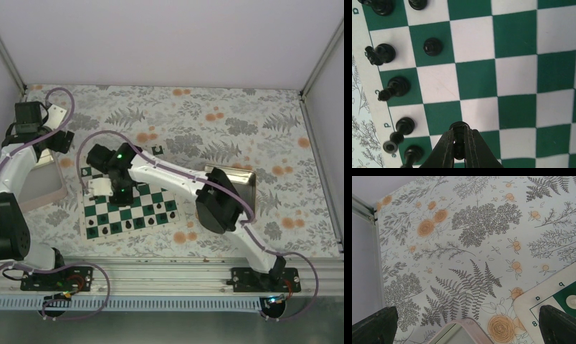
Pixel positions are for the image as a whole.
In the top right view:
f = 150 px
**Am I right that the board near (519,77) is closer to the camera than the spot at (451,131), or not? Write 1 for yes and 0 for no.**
0

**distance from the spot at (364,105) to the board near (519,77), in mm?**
approximately 160 millimetres

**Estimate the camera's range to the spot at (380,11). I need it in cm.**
approximately 12.2 centimetres

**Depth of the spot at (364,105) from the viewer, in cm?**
approximately 15.2 centimetres

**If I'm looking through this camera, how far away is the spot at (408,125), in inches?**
approximately 5.8 inches

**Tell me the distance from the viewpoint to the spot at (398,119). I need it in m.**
approximately 0.155 metres

